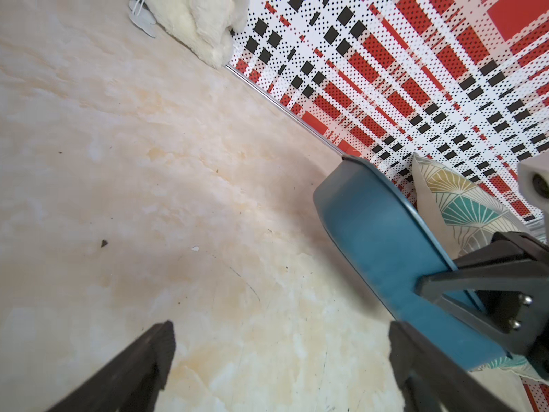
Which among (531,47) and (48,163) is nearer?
(48,163)

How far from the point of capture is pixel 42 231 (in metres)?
0.18

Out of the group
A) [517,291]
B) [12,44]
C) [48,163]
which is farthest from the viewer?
[12,44]

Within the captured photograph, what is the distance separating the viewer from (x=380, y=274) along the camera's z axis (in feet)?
0.68

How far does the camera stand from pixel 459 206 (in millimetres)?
457

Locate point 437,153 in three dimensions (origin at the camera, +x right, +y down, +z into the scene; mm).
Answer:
(405, -123, 562)

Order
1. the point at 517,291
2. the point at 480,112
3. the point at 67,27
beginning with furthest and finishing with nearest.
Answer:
the point at 480,112
the point at 67,27
the point at 517,291

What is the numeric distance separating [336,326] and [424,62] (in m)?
0.46

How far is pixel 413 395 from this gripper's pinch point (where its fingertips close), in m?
0.05

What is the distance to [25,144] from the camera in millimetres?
198

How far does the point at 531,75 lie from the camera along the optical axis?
1.333 ft

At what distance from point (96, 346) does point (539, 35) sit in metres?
0.69

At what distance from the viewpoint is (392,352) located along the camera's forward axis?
0.09 m

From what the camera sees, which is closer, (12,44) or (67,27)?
(12,44)

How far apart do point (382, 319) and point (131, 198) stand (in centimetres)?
36.8

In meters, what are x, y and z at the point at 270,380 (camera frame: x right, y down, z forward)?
(-0.003, 0.157, 0.225)

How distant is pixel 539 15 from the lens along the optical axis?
0.35 meters

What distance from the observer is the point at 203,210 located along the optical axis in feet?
0.87

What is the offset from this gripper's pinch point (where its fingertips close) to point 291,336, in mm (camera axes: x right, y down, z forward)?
(17, 86, 161)

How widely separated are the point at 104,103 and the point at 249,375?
0.30 metres

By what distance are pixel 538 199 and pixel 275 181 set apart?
27.3 cm

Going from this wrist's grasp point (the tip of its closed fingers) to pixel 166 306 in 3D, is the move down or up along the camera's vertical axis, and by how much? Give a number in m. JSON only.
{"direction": "down", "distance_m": 0.031}

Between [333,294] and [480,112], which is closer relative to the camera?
[333,294]

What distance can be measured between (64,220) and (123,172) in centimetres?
6.3

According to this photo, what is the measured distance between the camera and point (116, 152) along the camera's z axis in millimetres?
238

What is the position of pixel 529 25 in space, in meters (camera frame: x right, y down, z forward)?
(0.410, -0.271, 0.357)

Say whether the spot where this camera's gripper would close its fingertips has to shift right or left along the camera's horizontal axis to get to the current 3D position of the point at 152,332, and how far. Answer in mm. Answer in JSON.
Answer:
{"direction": "left", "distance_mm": 49}
